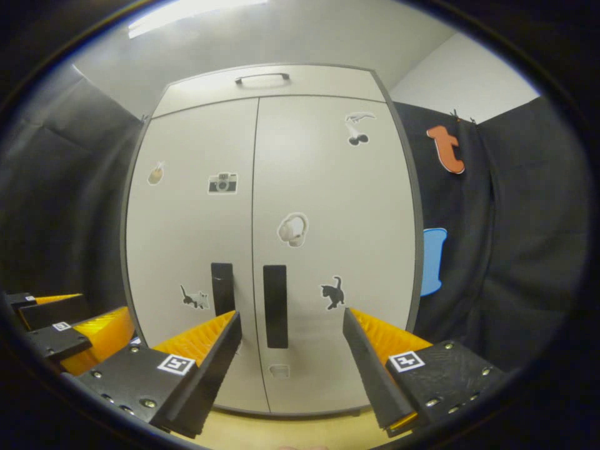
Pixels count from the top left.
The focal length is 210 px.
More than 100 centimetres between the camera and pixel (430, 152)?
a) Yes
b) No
b) No
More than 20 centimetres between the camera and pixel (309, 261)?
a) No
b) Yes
b) Yes
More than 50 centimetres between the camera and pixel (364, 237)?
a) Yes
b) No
b) No
